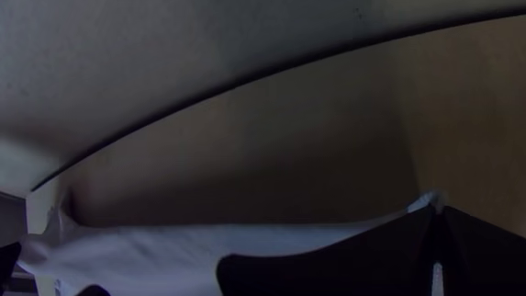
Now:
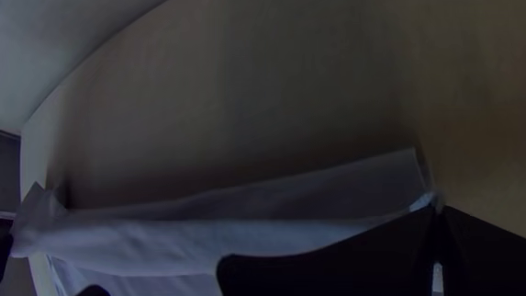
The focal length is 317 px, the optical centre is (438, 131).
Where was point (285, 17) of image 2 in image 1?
[279, 191]
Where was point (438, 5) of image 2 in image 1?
[462, 183]
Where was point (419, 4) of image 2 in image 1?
[439, 183]
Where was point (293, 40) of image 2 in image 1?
[293, 225]
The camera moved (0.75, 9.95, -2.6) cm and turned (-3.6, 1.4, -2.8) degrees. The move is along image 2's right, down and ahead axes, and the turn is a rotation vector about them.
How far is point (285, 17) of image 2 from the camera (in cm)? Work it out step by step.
In image 1: (279, 191)
Lens distortion: too large to triangulate
Estimated depth ≈ 19.2 cm
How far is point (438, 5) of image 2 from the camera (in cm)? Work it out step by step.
In image 1: (462, 183)
Lens distortion: too large to triangulate
Estimated depth ≈ 19.3 cm
